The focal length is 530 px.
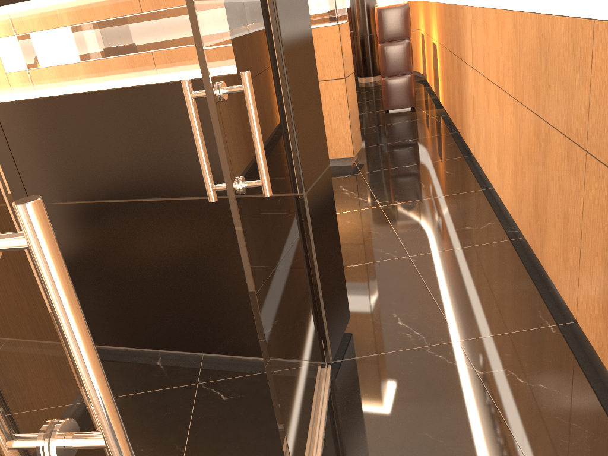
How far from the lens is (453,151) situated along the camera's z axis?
5.65 m

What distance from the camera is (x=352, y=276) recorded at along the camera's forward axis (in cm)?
344

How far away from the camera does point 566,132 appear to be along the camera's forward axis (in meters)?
2.40

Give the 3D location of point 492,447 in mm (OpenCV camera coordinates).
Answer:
(725, 844, 2026)

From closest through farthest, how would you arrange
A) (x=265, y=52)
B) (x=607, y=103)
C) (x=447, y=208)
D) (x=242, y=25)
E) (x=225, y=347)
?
1. (x=242, y=25)
2. (x=265, y=52)
3. (x=607, y=103)
4. (x=225, y=347)
5. (x=447, y=208)

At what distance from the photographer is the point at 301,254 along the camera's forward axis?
2.15 meters

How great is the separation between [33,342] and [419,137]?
620cm

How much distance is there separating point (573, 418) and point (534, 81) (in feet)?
5.68

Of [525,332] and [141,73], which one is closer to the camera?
[141,73]

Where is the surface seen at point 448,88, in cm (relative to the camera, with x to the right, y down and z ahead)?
(180, -173, 656)

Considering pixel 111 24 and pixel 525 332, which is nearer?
pixel 111 24

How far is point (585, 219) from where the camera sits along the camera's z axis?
2.26 metres

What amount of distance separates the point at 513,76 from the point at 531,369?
183cm

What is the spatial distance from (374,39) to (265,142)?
32.5 feet

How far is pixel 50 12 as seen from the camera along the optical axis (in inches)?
88.0

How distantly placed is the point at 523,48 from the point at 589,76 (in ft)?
3.33

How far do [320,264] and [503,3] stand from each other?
7.35ft

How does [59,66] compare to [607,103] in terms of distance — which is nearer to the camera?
[607,103]

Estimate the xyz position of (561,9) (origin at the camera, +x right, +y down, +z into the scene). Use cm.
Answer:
(115, -97, 234)

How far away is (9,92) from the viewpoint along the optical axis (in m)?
2.48

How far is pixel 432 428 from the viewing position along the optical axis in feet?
7.07

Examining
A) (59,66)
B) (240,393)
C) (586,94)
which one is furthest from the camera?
(240,393)

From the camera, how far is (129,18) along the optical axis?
84.2 inches
